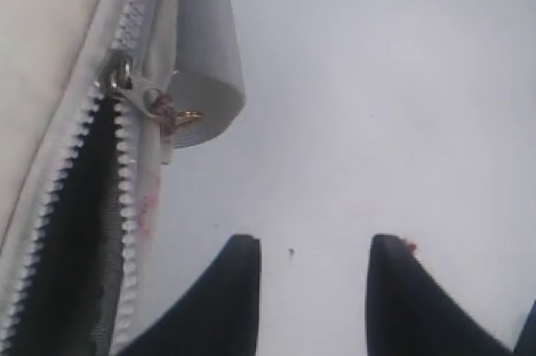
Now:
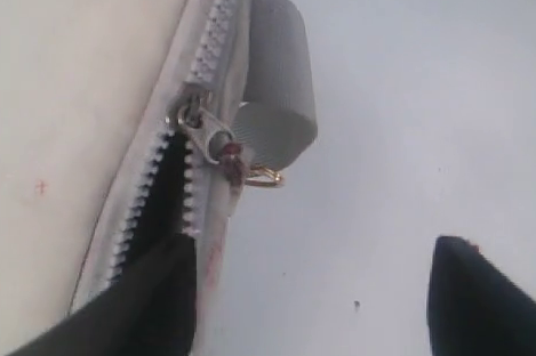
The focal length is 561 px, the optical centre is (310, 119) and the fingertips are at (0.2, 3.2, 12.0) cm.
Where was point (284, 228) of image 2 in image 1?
[215, 180]
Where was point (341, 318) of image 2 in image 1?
[275, 266]
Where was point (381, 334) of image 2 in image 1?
[315, 280]
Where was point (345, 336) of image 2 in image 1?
[280, 283]
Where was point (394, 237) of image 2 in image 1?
[327, 185]
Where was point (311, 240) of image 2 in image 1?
[243, 190]
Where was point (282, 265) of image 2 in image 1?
[214, 216]
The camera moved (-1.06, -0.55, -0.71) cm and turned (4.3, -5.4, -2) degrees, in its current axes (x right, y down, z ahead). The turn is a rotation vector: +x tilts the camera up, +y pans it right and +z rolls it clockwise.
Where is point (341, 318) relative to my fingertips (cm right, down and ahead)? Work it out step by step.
Same point in image 1: (275, 266)
Lens distortion: small
Without the rotation = (275, 266) rotated by (-4.3, 5.4, 2) degrees = (322, 311)
Disparity in x = 322 - 341 = -19 px
Pixels from centre = 322 - 310 = 12 px
Depth = (focal length × move right - pixels from centre × move ahead) / disparity = (561 × (-1.06) - 12 × (-0.71)) / (-19) = (-594.66 - (-8.52)) / (-19) = -586.14 / (-19) = 30.8 cm
Right of the camera = (x - centre x) × depth / focal length = (341 - 310) × 30.8 / 561 = 1.7 cm
Down from the camera = (y - centre y) × depth / focal length = (318 - 119) × 30.8 / 561 = 10.9 cm
From the fingertips = (right, down, depth) - fingertips = (1.7, 10.9, 30.8) - (0.2, 3.2, 12.0) = (1.5, 7.7, 18.8) cm
Would closing now pinch that exact spot? no
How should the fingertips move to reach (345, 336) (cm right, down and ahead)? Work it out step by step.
Same point in image 1: (280, 283)
Lens distortion: small
Without the rotation = (280, 283) rotated by (-4.3, 5.4, 2) degrees = (326, 329)
Disparity in x = 326 - 345 = -19 px
Pixels from centre = 326 - 310 = 16 px
Depth = (focal length × move right - pixels from centre × move ahead) / disparity = (561 × (-1.06) - 16 × (-0.71)) / (-19) = (-594.66 - (-11.36)) / (-19) = -583.3 / (-19) = 30.7 cm
Right of the camera = (x - centre x) × depth / focal length = (345 - 310) × 30.7 / 561 = 1.9 cm
Down from the camera = (y - centre y) × depth / focal length = (336 - 119) × 30.7 / 561 = 11.9 cm
From the fingertips = (right, down, depth) - fingertips = (1.9, 11.9, 30.7) - (0.2, 3.2, 12.0) = (1.7, 8.7, 18.7) cm
Would closing now pinch that exact spot? no
